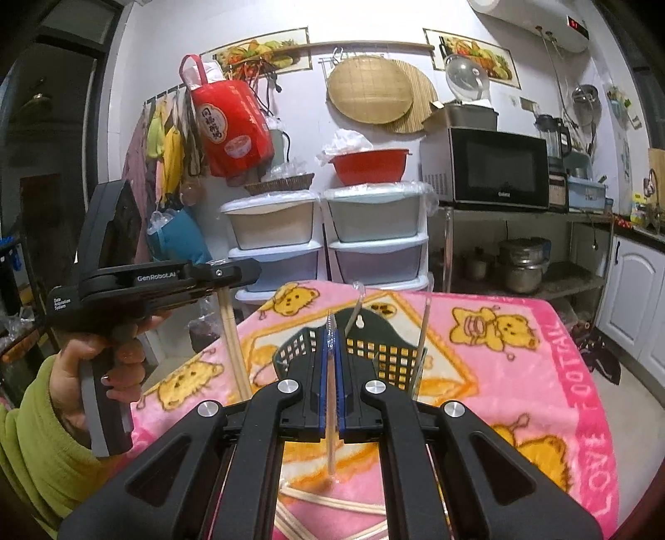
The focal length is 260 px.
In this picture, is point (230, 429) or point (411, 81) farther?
point (411, 81)

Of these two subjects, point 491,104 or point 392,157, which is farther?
point 491,104

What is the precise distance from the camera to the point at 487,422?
10.37 inches

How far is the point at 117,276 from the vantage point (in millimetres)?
116

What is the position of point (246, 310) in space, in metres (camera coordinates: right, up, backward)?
(-0.328, -0.148, -0.964)

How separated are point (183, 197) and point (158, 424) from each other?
964 mm

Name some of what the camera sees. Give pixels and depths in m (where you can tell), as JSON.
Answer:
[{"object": "pink blanket", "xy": [520, 374], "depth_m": 0.328}, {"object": "wrapped chopstick", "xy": [331, 416]}]

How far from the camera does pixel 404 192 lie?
73.4cm

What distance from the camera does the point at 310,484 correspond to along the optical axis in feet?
0.74

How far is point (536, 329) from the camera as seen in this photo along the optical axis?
426 mm

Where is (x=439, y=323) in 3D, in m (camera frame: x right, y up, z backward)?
(0.248, -0.114, -0.532)

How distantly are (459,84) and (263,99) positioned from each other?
0.96 meters

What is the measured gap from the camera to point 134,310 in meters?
0.14

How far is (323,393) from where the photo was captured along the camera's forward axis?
0.260 ft

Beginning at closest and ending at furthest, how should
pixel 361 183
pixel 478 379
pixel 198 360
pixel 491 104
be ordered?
pixel 478 379
pixel 198 360
pixel 361 183
pixel 491 104

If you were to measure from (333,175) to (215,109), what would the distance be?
0.58m

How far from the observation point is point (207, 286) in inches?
6.90

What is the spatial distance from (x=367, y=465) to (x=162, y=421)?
337 mm
